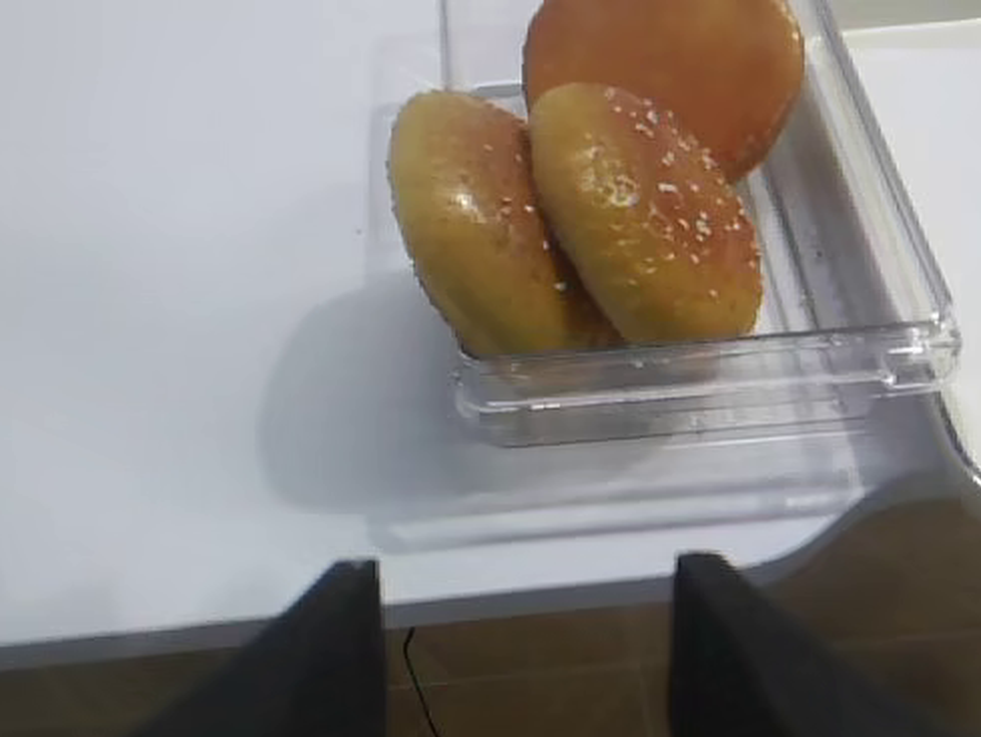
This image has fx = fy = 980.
lateral correction for the smooth bun seen at (x=673, y=61) = Right: 5.6 centimetres
forward reach from the jaw tips to the smooth bun seen at (x=673, y=61) = 25.8 centimetres
required vertical fingertip shift to the smooth bun seen at (x=673, y=61), wrist frame = Up: 6.6 centimetres
